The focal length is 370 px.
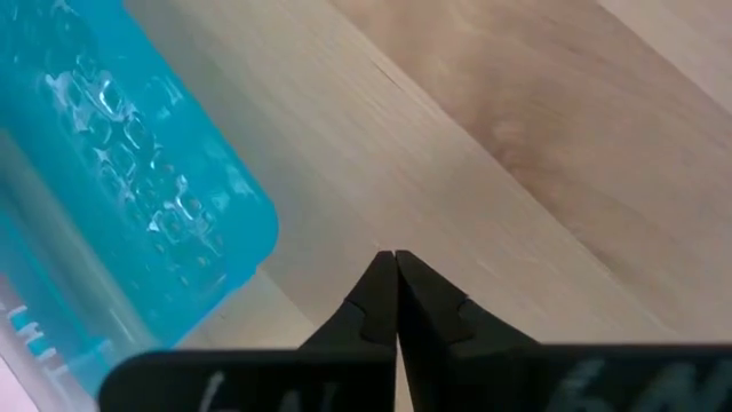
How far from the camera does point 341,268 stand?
14.1 cm

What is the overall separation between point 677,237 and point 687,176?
0.017 metres

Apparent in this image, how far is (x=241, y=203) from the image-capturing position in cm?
15.1

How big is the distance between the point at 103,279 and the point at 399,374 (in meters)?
0.142

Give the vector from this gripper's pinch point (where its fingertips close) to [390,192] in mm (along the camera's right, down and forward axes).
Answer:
(-1, -23, 21)

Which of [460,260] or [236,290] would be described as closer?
[460,260]

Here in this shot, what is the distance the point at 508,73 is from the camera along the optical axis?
112 mm

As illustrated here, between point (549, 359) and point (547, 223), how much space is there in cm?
8.8

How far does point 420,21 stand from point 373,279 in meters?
0.086

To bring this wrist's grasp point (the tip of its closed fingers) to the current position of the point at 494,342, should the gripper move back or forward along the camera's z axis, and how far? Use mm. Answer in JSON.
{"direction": "back", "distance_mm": 51}

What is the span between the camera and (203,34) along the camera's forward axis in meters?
0.149

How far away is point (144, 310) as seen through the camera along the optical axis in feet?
0.559

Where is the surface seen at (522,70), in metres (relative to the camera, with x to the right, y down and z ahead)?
(0.048, -0.041, 0.110)

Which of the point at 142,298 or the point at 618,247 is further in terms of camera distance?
the point at 142,298

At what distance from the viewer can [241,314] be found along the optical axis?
162mm

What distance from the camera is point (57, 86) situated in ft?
0.534

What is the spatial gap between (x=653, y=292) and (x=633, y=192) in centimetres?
3.0

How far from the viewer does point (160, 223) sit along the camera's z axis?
162 millimetres

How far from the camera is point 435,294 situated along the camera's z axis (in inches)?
3.03

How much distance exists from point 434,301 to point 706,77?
9.4 cm

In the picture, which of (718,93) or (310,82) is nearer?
(718,93)

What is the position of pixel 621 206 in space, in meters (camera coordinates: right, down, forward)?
(0.075, 0.000, 0.106)

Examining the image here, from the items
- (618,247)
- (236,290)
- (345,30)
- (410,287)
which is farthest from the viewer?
(236,290)

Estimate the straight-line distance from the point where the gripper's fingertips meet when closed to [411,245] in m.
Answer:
0.023

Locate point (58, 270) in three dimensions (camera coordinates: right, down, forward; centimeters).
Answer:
(-14.3, 3.1, 17.2)

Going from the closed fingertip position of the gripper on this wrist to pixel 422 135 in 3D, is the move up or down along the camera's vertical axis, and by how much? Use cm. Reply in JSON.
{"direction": "up", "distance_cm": 4.2}

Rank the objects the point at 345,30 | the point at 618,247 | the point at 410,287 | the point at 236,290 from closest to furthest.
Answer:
the point at 410,287 < the point at 618,247 < the point at 345,30 < the point at 236,290
